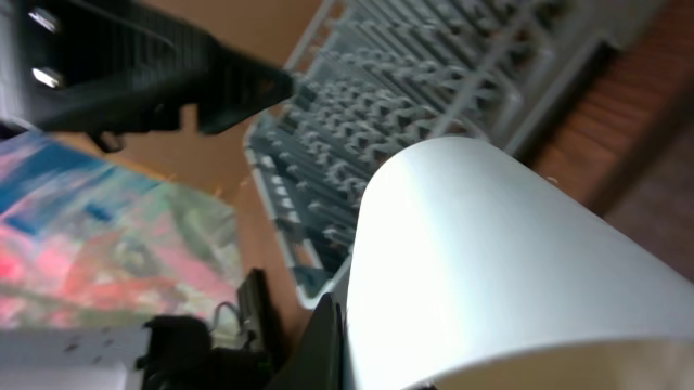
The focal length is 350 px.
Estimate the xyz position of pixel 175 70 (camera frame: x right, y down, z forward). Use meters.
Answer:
(-0.066, -0.048, 0.136)

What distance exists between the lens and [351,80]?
59.9cm

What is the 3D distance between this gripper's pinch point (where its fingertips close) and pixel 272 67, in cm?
16.6

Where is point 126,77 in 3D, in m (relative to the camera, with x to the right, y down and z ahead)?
(-0.086, -0.046, 0.138)

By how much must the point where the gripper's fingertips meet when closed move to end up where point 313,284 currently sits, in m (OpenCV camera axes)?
(-0.027, 0.049, 0.230)

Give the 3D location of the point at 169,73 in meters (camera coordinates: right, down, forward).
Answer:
(-0.068, -0.047, 0.137)

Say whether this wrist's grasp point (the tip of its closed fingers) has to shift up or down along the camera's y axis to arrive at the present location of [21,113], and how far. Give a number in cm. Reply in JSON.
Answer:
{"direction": "up", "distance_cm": 6.6}

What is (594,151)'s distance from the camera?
264mm

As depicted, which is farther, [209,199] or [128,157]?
[209,199]

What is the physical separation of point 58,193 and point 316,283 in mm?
798

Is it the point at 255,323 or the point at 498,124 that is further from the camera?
the point at 255,323

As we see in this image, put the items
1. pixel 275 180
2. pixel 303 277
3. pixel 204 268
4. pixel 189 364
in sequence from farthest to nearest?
pixel 204 268, pixel 275 180, pixel 189 364, pixel 303 277

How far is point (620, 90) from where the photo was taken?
268mm

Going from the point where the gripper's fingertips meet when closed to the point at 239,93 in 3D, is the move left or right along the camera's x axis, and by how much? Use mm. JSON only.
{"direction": "left", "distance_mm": 65}

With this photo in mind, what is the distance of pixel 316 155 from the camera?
57.8 cm

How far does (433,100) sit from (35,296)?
3.509 ft

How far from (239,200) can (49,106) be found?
2.576 ft

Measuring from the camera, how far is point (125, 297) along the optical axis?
974 millimetres

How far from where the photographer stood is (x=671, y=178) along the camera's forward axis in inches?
8.63

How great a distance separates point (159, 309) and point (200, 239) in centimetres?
25.9

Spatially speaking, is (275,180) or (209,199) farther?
(209,199)

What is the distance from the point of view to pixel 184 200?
2.998ft

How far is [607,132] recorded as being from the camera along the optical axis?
26.2 cm

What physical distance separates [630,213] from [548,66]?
0.120 m

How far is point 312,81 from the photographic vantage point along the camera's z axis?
0.679m

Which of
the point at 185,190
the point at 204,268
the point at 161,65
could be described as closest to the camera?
the point at 161,65

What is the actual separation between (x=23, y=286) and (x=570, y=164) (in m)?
1.163
